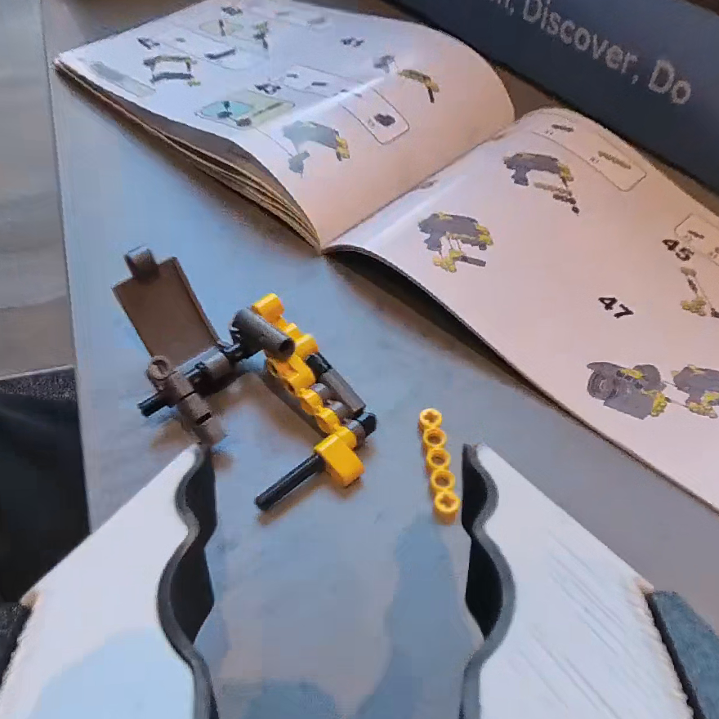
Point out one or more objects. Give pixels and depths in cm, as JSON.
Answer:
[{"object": "small grey-and-yellow brick assembly", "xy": [298, 379], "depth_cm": 21.0}, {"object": "beam", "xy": [439, 465], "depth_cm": 20.8}, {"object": "dark box", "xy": [664, 74], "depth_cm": 31.2}, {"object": "open instruction booklet", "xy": [494, 210], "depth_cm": 27.4}, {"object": "table", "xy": [409, 583], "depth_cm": 17.8}]

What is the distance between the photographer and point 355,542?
0.186 meters

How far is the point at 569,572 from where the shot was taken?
93 mm

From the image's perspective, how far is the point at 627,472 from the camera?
0.684ft

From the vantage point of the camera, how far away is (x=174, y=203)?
294 mm

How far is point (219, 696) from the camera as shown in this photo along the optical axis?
15.3 cm

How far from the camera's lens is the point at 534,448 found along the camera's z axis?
214 mm

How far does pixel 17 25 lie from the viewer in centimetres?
196.5
